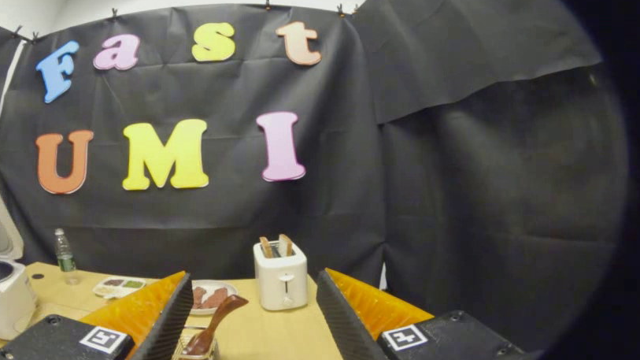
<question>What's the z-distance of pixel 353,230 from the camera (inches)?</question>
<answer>43.3 inches</answer>
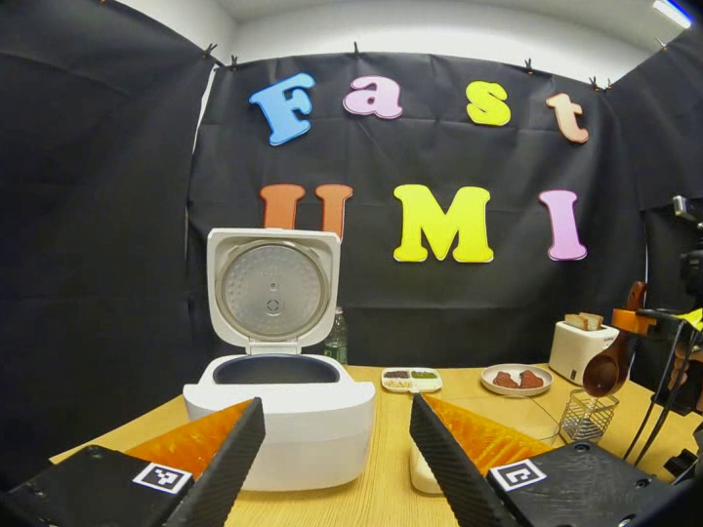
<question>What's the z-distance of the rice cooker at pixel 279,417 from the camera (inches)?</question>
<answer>10.6 inches</answer>
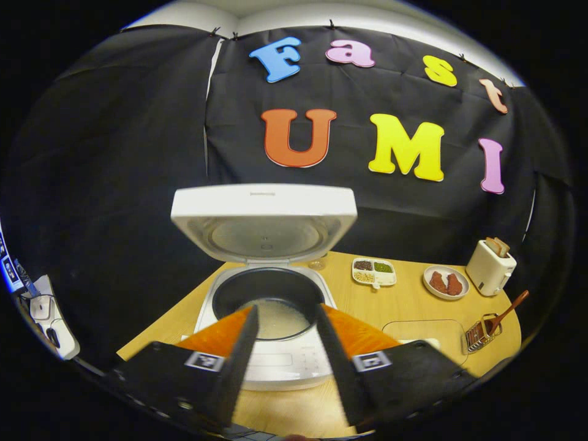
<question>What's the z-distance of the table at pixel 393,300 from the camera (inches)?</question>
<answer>18.4 inches</answer>
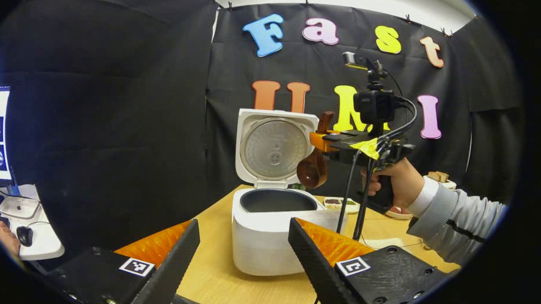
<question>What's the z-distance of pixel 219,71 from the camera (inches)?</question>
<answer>41.4 inches</answer>
